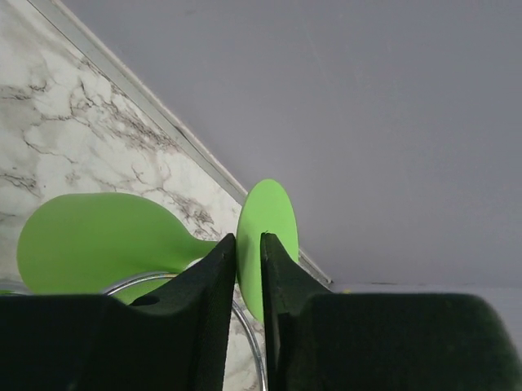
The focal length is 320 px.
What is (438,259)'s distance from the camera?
0.806 meters

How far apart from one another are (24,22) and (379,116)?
419mm

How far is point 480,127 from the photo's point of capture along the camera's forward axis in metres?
0.416

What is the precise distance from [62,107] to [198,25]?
6.94 inches

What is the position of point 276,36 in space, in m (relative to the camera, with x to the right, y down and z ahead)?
(0.014, -0.185, 0.360)

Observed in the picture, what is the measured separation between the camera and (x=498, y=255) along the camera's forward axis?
2.358 feet

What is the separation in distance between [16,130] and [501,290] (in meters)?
1.125

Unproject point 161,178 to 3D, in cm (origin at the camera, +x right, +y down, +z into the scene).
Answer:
(-14.7, -3.1, 45.9)

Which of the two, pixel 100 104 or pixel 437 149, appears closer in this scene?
pixel 100 104

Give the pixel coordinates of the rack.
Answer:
(248,330)

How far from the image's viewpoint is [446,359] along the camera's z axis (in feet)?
0.099

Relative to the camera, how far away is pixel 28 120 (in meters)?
0.312

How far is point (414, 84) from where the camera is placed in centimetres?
37.9

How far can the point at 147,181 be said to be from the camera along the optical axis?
43.7 cm

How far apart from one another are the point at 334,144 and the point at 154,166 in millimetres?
273

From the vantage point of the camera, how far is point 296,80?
40.8 cm

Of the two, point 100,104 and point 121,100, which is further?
point 121,100
